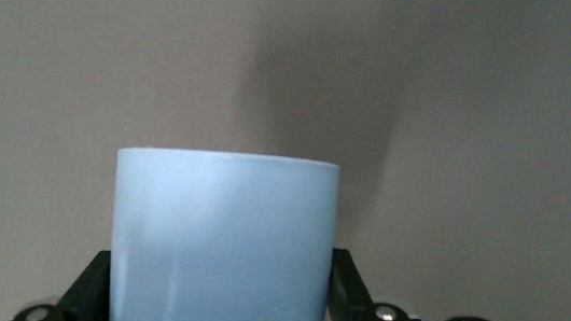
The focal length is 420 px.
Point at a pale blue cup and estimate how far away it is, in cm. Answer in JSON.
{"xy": [224, 235], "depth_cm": 11.3}
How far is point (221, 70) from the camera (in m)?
0.255
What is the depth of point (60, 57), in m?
0.258
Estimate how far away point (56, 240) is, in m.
0.274
